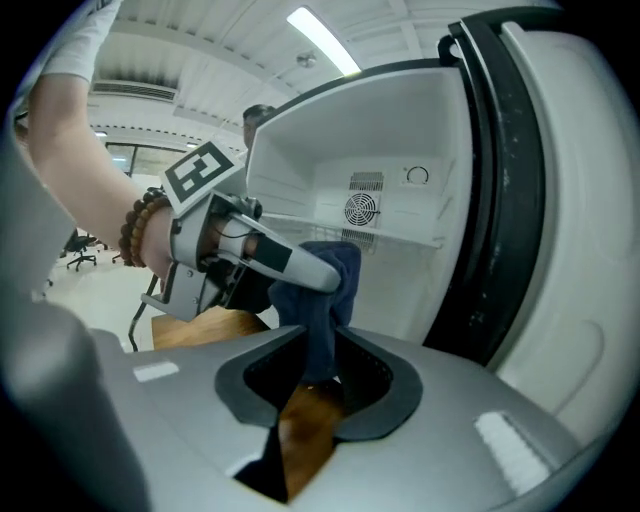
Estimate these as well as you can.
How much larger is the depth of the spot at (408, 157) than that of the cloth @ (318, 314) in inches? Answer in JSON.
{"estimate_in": 6.2}
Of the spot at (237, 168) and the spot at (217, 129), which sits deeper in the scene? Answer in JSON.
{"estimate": "spot at (217, 129)"}
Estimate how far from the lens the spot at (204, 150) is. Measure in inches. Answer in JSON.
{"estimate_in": 3.8}
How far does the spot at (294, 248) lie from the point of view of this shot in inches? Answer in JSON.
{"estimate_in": 4.3}
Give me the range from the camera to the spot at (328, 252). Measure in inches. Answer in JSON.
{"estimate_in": 5.4}
